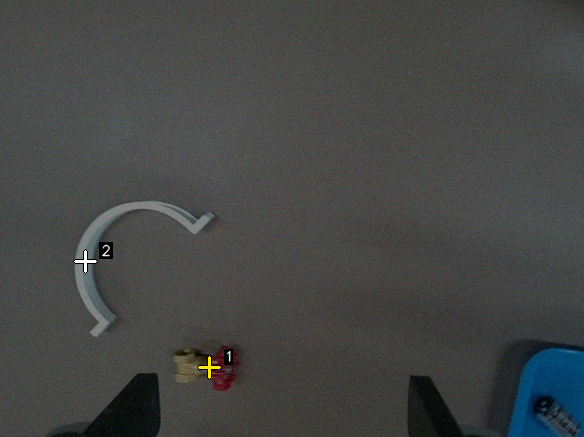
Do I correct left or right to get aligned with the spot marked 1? left
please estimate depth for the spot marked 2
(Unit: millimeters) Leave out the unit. 492
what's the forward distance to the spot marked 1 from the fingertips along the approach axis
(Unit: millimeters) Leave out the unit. 326
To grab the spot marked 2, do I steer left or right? left
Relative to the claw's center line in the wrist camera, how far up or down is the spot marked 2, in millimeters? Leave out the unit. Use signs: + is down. -8
